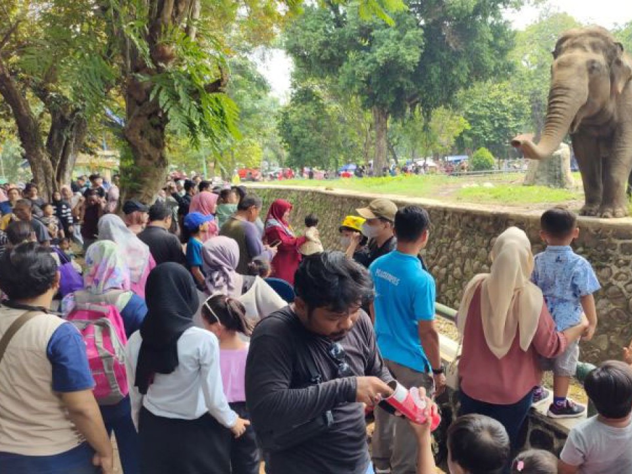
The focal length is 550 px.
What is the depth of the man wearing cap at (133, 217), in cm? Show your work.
Endpoints: (135, 200), (135, 233)
Physical span ≈ 30.9 cm
Span in the image = 233 - 200 = 33 px
Distance from the camera = focal length · physical span / span in the image = 550 · 30.9 / 33 = 515.0 cm
